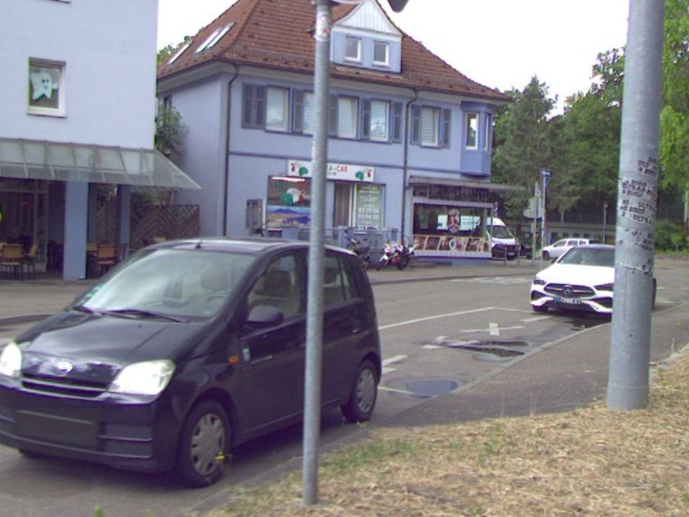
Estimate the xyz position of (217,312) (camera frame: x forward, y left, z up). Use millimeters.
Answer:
(5587, 817, -333)

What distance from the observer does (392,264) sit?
32946 millimetres

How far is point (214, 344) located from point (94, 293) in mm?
1279

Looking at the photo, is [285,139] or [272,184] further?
[272,184]

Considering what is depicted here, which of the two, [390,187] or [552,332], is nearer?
[552,332]

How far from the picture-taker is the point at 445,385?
9391 millimetres

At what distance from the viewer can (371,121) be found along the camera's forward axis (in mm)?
35711

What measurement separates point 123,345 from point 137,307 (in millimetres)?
612

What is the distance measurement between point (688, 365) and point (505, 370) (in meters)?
1.87

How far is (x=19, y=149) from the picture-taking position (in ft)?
70.1

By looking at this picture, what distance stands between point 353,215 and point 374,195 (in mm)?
1330

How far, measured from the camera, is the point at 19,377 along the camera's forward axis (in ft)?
17.4

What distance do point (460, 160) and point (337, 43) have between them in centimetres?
3451

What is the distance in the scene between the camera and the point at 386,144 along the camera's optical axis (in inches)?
1429

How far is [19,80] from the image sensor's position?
70.1ft

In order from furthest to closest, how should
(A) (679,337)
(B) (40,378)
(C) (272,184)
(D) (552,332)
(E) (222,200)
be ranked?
(C) (272,184) > (E) (222,200) > (D) (552,332) > (A) (679,337) > (B) (40,378)

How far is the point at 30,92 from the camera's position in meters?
21.8

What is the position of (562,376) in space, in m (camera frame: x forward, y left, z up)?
(9.14, -2.21, -1.15)

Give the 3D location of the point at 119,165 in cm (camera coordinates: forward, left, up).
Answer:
(2280, 594, 236)

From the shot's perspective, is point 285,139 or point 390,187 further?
point 390,187

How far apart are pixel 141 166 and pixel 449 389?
53.7ft

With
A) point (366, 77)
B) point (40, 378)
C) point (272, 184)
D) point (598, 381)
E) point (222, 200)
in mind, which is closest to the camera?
point (40, 378)

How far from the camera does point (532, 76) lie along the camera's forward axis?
229 feet
